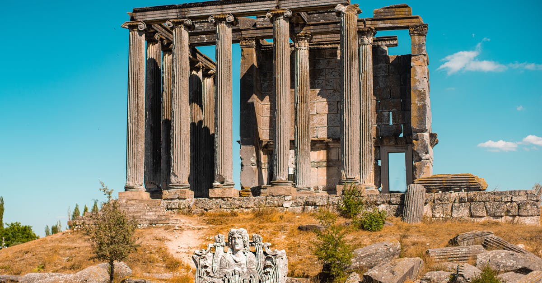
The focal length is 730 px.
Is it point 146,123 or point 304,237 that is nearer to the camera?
point 304,237

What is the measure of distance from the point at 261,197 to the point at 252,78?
29.4 ft

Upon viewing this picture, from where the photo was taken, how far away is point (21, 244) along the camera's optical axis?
96.9 feet

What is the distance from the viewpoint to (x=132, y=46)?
3456 centimetres

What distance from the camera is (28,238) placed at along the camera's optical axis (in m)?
52.0

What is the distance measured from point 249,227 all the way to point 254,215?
1.88m

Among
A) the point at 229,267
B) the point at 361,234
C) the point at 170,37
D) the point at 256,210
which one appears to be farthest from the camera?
the point at 170,37

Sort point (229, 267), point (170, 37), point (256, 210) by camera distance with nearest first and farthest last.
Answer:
1. point (229, 267)
2. point (256, 210)
3. point (170, 37)

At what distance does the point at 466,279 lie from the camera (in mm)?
19453

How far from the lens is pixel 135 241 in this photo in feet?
79.3

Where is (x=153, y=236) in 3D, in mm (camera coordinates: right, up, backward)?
(-4449, -3604, -27703)

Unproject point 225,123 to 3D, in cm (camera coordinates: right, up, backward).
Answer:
(-207, 82, -3312)

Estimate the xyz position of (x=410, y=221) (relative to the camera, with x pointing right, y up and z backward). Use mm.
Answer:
(5343, -3056, -28000)

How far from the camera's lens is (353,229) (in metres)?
26.8

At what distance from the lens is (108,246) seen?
856 inches

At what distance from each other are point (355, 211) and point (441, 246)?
17.6 feet

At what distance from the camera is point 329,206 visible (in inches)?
1180

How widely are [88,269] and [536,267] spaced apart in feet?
42.9

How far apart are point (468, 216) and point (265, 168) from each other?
13632mm

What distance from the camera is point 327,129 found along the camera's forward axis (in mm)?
38500

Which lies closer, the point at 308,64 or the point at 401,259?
the point at 401,259

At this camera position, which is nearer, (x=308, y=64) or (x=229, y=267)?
(x=229, y=267)

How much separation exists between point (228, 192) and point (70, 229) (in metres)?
6.81
